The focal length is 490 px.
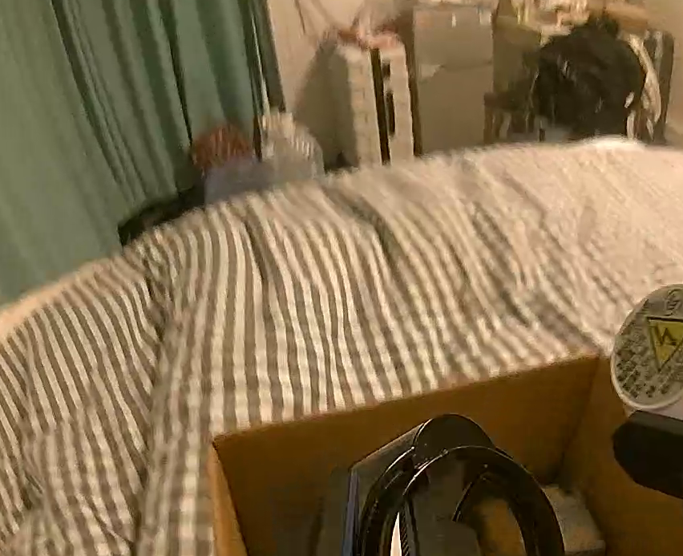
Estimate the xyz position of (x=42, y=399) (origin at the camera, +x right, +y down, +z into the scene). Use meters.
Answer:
(-0.340, 0.121, 0.472)

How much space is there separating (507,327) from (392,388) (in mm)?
143

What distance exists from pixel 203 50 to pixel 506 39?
169.1cm

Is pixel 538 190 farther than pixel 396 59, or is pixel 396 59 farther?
pixel 396 59

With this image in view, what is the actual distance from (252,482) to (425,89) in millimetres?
2523

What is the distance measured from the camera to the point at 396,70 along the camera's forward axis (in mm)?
2272

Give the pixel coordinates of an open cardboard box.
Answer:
(313, 459)

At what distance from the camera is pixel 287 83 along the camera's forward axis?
2705 mm

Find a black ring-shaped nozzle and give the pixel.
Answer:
[457,531]

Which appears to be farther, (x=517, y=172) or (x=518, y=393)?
(x=517, y=172)

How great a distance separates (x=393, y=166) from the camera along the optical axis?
0.78 meters

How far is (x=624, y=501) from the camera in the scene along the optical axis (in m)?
0.23

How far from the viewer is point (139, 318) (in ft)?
1.95

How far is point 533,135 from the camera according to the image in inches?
70.77

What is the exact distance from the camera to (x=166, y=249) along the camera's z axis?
2.222ft

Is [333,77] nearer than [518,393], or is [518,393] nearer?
[518,393]

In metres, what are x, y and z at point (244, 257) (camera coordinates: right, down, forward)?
(-0.112, -0.025, 0.566)

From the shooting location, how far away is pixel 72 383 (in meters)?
0.50

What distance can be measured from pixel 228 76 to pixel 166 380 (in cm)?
267.2
